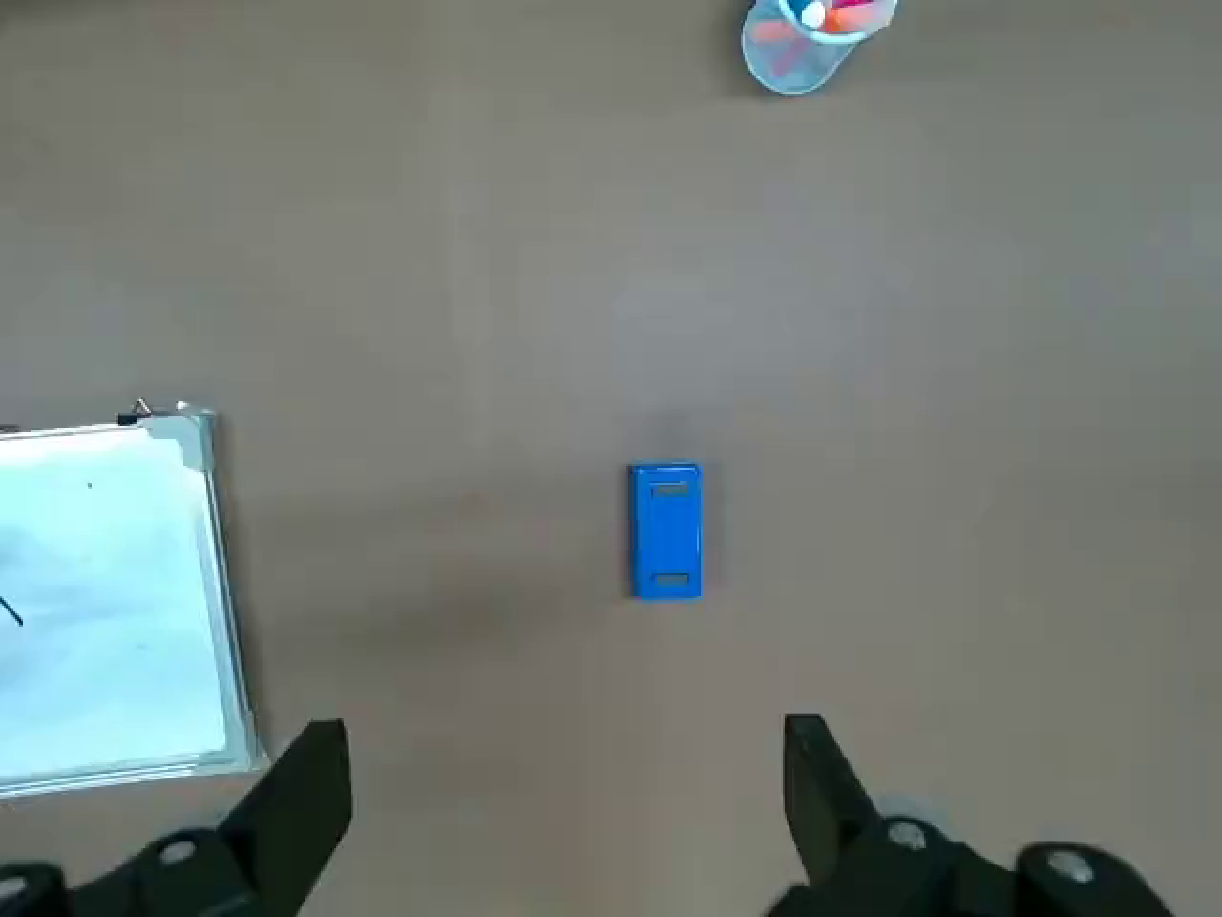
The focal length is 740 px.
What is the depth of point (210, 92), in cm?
56.3
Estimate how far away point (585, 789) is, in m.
0.637
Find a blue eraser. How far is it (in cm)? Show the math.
Pixel: (663, 488)
Edge pixels: (665, 464), (667, 598)
Size in pixels = √((667 - 665)² + (598 - 464)²) = 134 px
Actual size ≈ 10.8 cm
Depth = focal length × actual size / size in pixels = 740 × 10.8 / 134 = 59.6 cm
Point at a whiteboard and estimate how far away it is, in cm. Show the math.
Pixel: (121, 667)
Edge pixels: (92, 426), (129, 779)
Size in pixels = √((129 - 92)² + (779 - 426)²) = 355 px
Actual size ≈ 29.3 cm
Depth = focal length × actual size / size in pixels = 740 × 29.3 / 355 = 61.1 cm
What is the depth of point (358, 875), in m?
0.635
